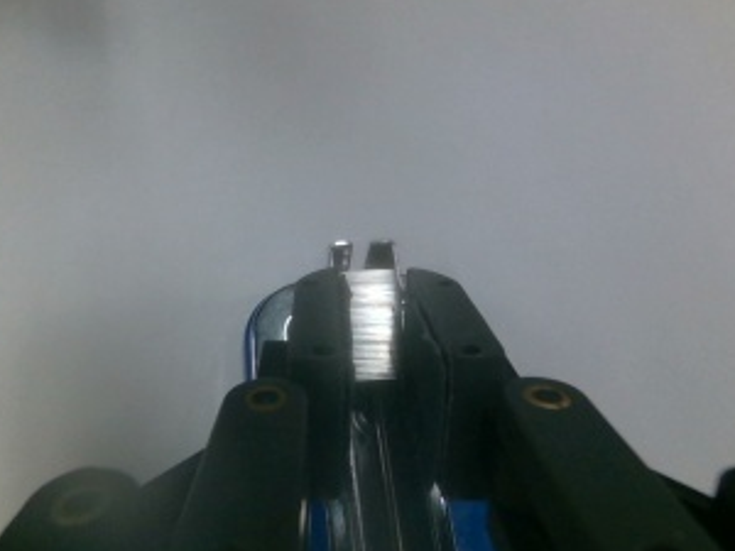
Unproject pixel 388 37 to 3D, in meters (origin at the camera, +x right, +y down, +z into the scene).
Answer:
(0.008, -0.093, 0.211)

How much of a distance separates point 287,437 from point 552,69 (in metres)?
0.193

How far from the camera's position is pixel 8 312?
0.143m

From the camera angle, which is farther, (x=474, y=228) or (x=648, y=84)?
(x=648, y=84)

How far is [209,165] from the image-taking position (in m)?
0.174

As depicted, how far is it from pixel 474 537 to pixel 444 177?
0.411ft

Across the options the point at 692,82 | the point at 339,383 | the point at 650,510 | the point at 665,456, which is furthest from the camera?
the point at 692,82

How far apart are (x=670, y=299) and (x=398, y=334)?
10.8 cm

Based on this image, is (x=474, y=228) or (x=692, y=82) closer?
(x=474, y=228)

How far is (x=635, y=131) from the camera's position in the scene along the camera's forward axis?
197mm

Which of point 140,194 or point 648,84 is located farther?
point 648,84

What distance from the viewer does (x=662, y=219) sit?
17.9cm

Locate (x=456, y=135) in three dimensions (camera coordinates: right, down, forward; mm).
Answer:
(31, -49, 189)

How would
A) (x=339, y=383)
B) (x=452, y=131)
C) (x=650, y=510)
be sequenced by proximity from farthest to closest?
(x=452, y=131) → (x=339, y=383) → (x=650, y=510)

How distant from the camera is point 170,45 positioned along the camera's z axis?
0.654 ft

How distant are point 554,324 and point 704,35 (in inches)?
6.07

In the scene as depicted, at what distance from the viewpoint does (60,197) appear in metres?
0.163

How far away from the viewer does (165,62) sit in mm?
195

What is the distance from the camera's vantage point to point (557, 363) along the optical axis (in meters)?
0.151

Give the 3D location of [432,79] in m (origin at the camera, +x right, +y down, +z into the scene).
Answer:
(0.024, -0.073, 0.202)

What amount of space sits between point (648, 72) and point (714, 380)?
123mm

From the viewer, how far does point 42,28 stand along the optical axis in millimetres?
199

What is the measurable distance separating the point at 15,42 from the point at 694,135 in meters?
0.253
